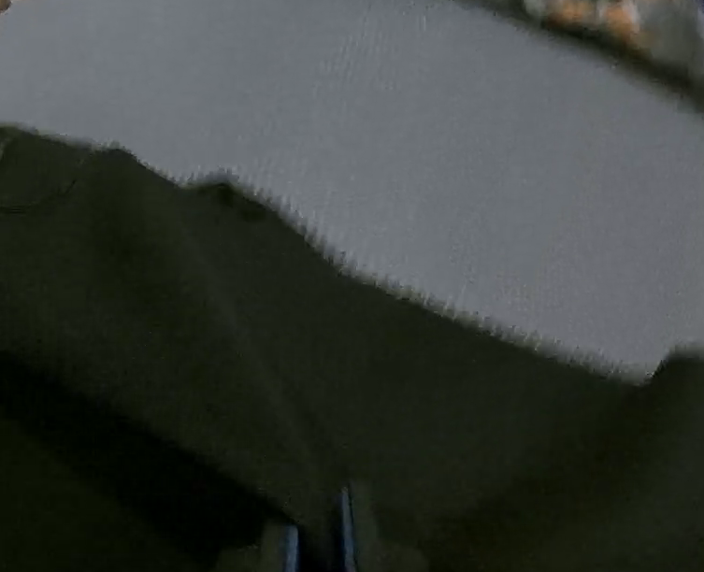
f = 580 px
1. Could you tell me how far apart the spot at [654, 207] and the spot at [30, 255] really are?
roughly 31.8 cm
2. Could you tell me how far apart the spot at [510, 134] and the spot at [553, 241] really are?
roughly 8.7 cm
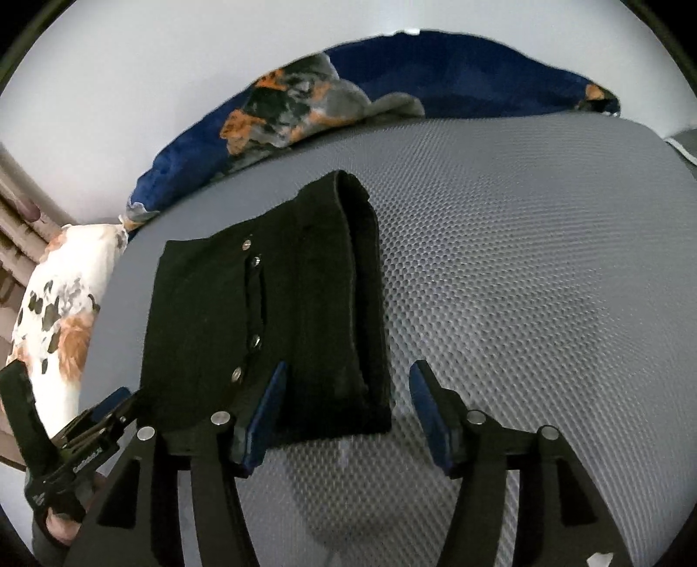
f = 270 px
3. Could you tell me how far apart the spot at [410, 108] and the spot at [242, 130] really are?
roughly 23.6 cm
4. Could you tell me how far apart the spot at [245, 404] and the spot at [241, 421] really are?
roughly 1.0 cm
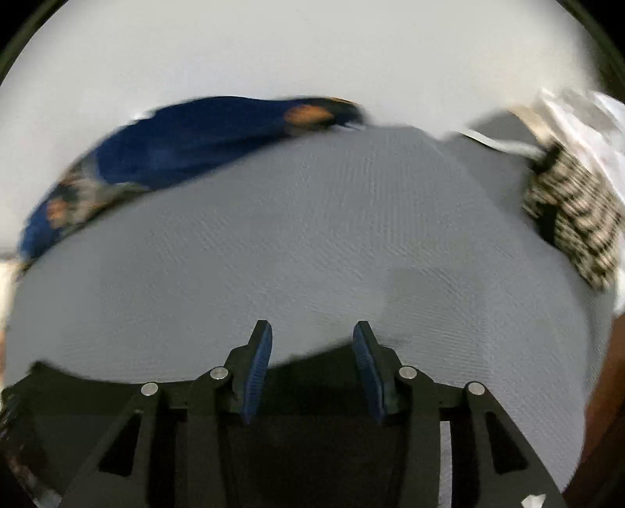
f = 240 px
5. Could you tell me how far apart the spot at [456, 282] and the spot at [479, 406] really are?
roughly 16.2 cm
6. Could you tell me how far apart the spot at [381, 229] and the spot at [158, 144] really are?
roughly 34.2 cm
